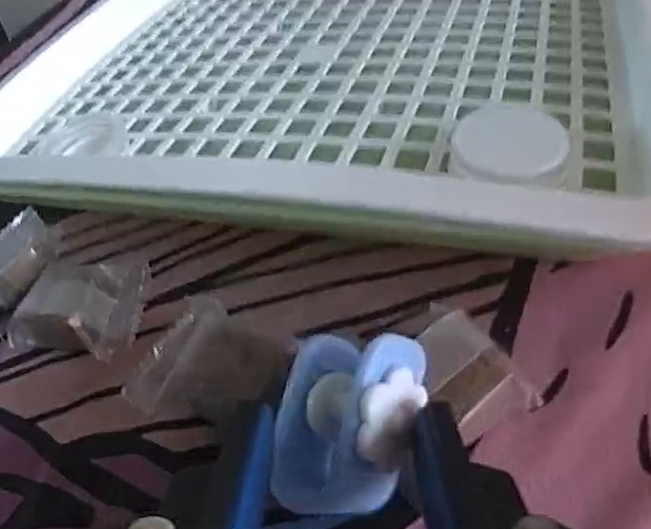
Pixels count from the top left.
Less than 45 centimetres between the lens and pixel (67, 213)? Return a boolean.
true

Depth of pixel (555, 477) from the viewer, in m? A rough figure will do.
0.13 metres

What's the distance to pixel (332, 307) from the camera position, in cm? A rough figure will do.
18 centimetres

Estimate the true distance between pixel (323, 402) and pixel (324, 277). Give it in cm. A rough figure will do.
7 centimetres

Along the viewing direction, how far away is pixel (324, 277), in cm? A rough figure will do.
19 centimetres

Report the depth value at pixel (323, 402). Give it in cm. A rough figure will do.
13 centimetres

